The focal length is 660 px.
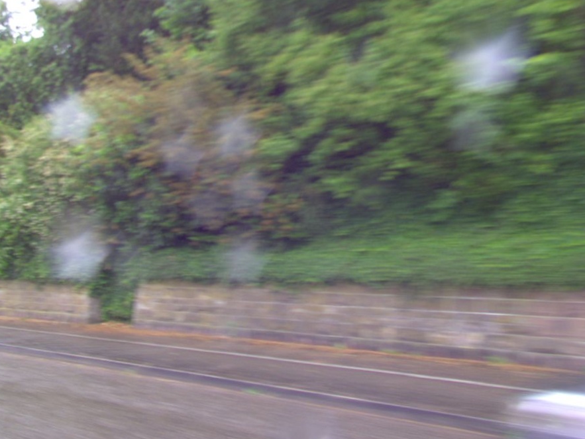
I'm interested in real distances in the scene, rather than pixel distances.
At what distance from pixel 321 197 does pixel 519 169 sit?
3151 millimetres

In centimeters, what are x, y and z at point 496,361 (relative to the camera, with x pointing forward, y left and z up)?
(881, -265, -181)

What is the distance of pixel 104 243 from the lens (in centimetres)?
1345

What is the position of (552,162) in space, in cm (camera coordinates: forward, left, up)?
(910, -341, 72)

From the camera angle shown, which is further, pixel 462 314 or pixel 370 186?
pixel 370 186

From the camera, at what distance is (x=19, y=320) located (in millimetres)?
15446

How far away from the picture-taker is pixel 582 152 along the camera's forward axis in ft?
29.1

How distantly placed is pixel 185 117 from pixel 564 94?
607 centimetres

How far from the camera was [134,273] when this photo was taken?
13.4 m

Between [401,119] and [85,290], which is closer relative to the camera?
[401,119]

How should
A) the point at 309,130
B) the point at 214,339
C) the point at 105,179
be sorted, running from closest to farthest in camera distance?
1. the point at 309,130
2. the point at 214,339
3. the point at 105,179

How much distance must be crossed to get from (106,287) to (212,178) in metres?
4.66

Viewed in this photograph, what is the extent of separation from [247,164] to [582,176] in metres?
4.97

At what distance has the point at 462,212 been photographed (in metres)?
9.79

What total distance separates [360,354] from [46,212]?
8154mm

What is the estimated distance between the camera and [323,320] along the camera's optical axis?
34.3 ft

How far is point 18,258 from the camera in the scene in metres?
15.3

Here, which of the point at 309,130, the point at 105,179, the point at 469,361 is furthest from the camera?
the point at 105,179

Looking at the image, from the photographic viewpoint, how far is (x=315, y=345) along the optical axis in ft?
34.2

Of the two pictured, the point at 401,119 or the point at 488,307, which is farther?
the point at 401,119

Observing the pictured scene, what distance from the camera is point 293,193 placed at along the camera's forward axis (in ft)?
36.3

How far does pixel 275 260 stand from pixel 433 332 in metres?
2.98

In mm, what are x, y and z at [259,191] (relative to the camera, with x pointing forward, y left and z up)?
(12019, 620, 490)
